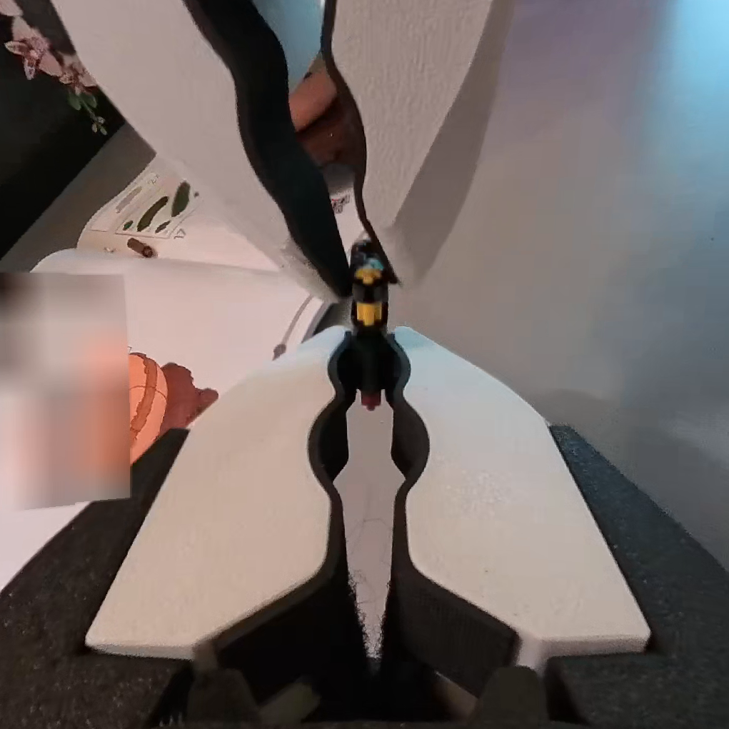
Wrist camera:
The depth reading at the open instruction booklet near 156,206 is 31.0 cm.
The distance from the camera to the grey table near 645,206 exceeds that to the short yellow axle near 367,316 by 9.1 cm.
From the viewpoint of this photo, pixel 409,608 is 7.2 cm away.
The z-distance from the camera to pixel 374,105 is 8.1 cm.
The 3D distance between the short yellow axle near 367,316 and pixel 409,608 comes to 6.1 cm.
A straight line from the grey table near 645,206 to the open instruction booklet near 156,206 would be 23.8 cm long.
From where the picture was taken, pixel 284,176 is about 9.2 cm away.
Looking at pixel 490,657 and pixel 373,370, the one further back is pixel 373,370.
